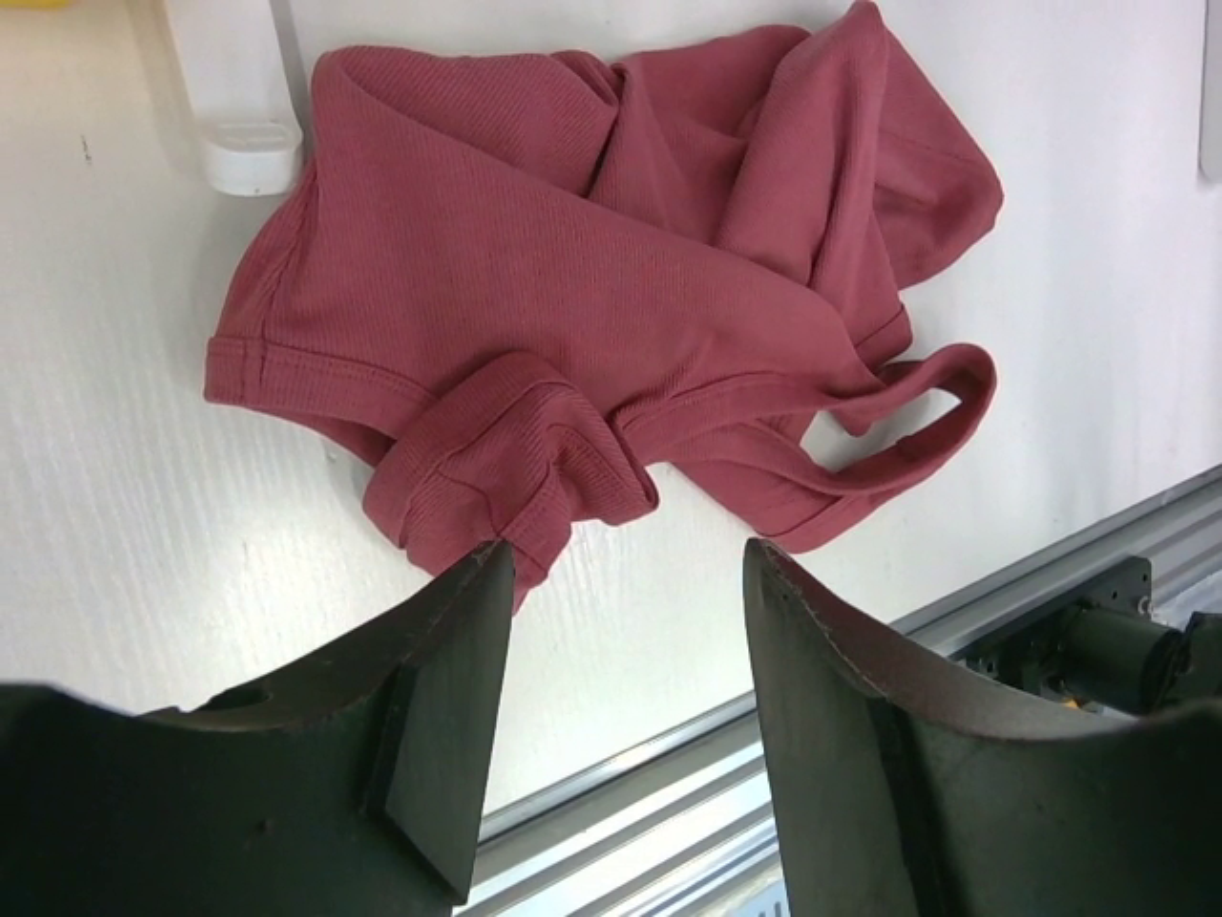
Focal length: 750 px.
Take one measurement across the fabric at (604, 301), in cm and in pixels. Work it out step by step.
Real span ≈ 17.1 cm
Edges: (583, 55), (623, 521)
Span in pixels = √((623 - 583)² + (521 - 55)²) = 468 px
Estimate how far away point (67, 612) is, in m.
0.23
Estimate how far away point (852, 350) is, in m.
0.34
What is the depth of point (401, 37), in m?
0.26
